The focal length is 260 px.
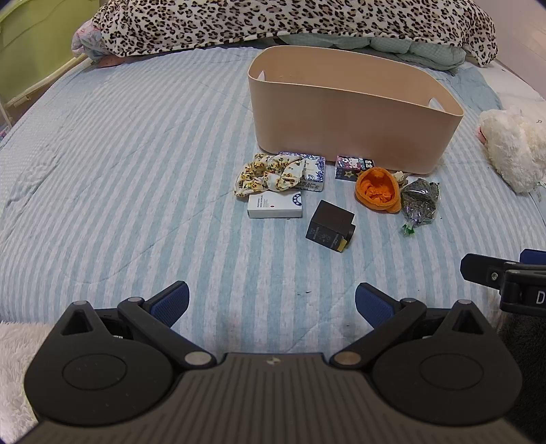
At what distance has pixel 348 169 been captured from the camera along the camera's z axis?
1.006 feet

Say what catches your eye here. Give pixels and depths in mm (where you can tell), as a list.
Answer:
- beige plastic bin (355, 129): 282 mm
- cartoon box (353, 167): 304 mm
- white plush toy (515, 146)
- white card box (274, 204): 278 mm
- blue-white patterned box (314, 170): 303 mm
- leopard-print blanket (273, 24): 576 mm

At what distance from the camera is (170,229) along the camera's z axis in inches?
10.82

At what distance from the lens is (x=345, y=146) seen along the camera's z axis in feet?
1.00

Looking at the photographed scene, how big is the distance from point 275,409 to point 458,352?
5.3 cm

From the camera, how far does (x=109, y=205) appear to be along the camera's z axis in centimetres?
29.3

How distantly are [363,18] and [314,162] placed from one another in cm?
60.3

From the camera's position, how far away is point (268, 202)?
281mm

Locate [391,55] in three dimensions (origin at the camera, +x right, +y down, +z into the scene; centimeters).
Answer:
(40.8, -58.0, 67.6)

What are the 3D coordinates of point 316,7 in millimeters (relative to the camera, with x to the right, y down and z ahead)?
(120, -606, 520)

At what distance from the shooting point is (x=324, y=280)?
0.24 m

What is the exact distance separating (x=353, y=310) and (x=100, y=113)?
23.79 inches

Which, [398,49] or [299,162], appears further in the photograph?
[398,49]

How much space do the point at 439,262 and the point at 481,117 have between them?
1.400 feet

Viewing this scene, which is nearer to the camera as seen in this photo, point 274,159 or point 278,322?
point 278,322

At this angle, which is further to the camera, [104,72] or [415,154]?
[104,72]

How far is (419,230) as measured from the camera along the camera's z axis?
0.904 ft

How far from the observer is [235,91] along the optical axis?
1.501 ft
